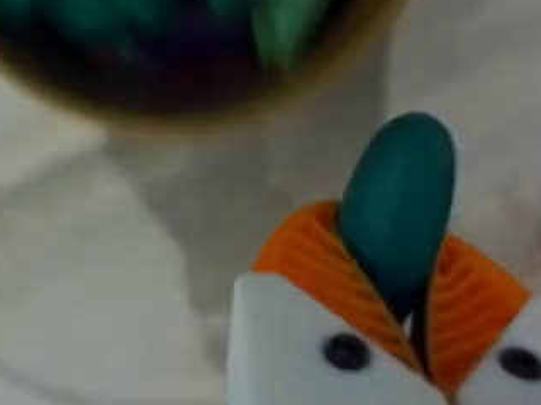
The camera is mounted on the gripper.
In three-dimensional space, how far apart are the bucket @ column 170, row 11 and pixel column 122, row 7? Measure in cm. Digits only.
1.3
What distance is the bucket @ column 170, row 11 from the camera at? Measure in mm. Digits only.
161
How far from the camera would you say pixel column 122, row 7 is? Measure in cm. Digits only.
15.6
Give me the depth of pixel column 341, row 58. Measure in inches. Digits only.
6.1
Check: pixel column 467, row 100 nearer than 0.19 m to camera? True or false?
False
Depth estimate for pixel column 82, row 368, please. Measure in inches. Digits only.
11.2
